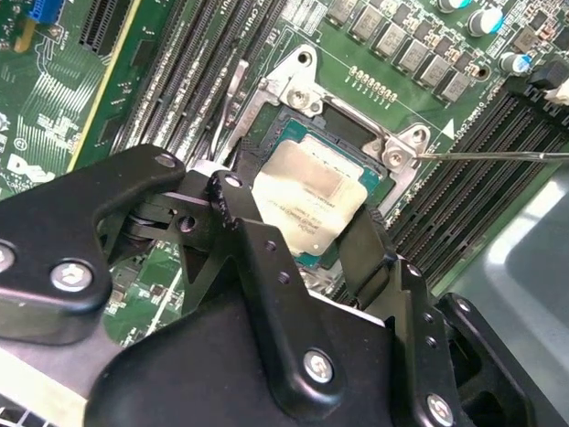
What's the depth of the surface at (97, 347) in this frame?
[a] 0.062 m [b] 0.037 m
-> a
Which lies at a shorter distance from the camera: the surface at (65, 190) or the surface at (337, 162)?
[a] the surface at (337, 162) [b] the surface at (65, 190)
-> b
What distance is the surface at (380, 48) from the camera at?
[a] 0.130 m [b] 0.463 m [c] 0.303 m [d] 0.198 m
-> a
As seen in the photo, which lies farther from the camera: the surface at (285, 201) or the surface at (469, 305)?
[a] the surface at (469, 305) [b] the surface at (285, 201)
-> b
